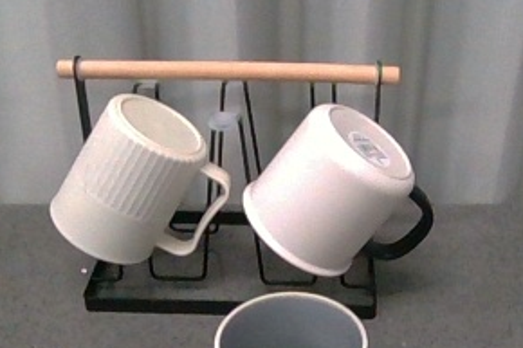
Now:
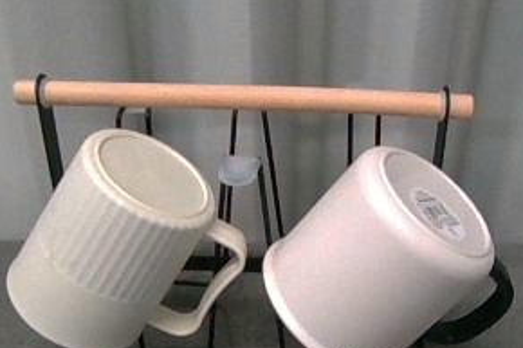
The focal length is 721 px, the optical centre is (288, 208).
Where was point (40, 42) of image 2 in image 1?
[73, 34]
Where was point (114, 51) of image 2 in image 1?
[130, 42]
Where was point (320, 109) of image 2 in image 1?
[285, 78]
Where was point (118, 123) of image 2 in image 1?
[134, 92]
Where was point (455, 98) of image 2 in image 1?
[386, 68]
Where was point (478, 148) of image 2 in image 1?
[429, 126]
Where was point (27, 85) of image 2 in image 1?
[67, 63]
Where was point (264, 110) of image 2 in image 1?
[245, 81]
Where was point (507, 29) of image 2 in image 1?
[444, 27]
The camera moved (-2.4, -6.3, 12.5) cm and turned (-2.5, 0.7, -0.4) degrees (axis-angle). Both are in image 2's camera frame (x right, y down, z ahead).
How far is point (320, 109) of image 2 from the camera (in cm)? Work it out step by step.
In image 1: (285, 78)
Lens distortion: small
Corrected for the turn = (285, 78) rotated by (2.5, -0.7, 0.4) degrees = (277, 45)
Disparity in y = 45 − 109 = -64 px
Pixels from centre = 45 − 208 = -163 px
Depth = (focal length × move down − pixels from centre × move ahead) ÷ disparity = (721 × (-6.3) − (-163) × 12.5) ÷ (-64) = (-4542.3 − (-2037.5)) ÷ (-64) = -2504.8 ÷ (-64) = 39.1 cm
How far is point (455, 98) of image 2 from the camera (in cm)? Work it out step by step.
In image 1: (386, 68)
Lens distortion: small
Corrected for the turn = (386, 68) rotated by (2.5, -0.7, 0.4) degrees = (379, 36)
Disparity in x = 379 − 455 = -76 px
Pixels from centre = 379 − 288 = 91 px
Depth = (focal length × move right − pixels from centre × move ahead) ÷ disparity = (721 × (-2.4) − 91 × 12.5) ÷ (-76) = (-1730.4 − 1137.5) ÷ (-76) = -2867.9 ÷ (-76) = 37.7 cm
